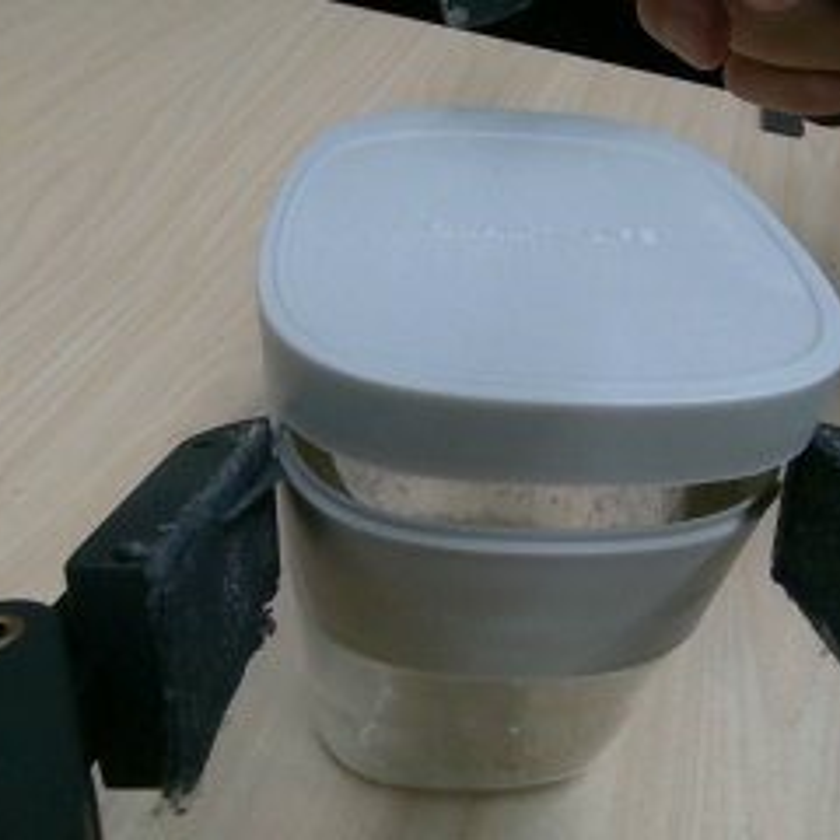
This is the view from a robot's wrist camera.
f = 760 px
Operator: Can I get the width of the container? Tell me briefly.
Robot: roughly 2.3 inches
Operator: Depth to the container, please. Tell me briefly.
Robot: Roughly 3.1 inches.
